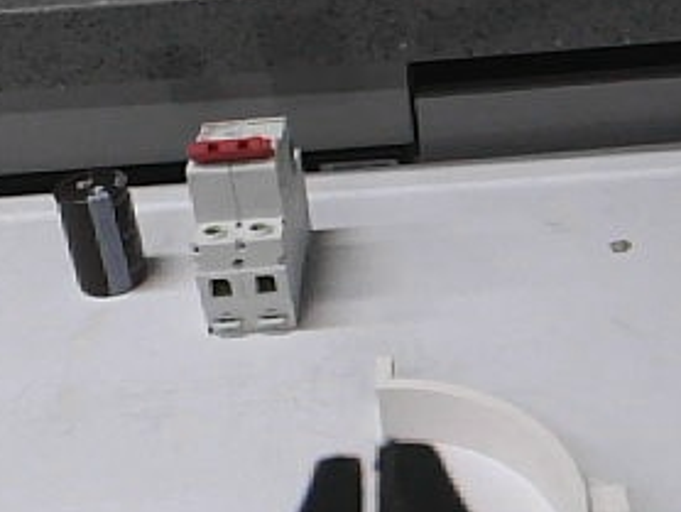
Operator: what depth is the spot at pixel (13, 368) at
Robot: 46.6 centimeters
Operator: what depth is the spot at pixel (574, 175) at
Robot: 54.7 centimeters
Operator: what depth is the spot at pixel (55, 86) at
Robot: 55.7 centimeters
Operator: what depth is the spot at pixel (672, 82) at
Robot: 55.3 centimeters
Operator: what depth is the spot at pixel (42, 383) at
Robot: 45.6 centimeters
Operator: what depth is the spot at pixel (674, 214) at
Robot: 50.7 centimeters
